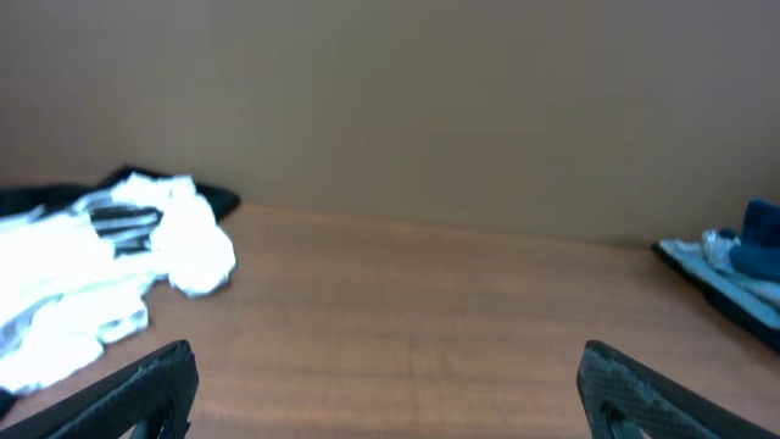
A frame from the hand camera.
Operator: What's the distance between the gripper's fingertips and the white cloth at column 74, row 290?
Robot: roughly 37.2cm
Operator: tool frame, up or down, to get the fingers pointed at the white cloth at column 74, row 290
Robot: down
